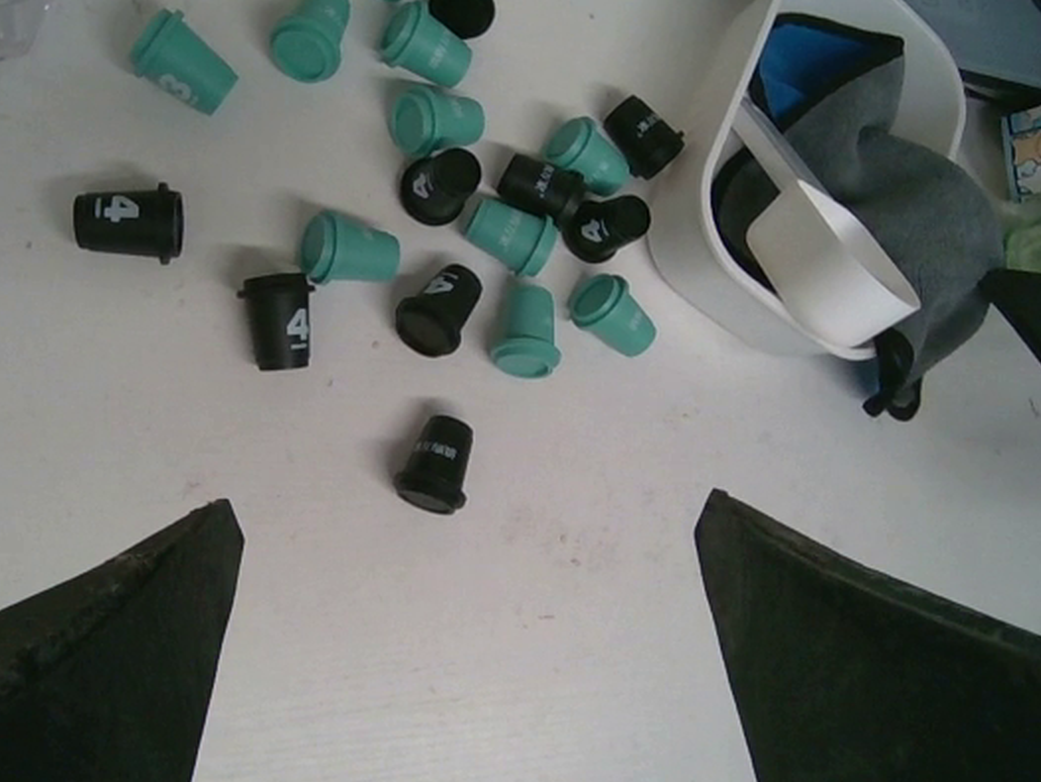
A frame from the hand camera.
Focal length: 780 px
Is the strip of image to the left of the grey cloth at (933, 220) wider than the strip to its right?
yes
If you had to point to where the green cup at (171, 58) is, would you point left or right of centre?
left
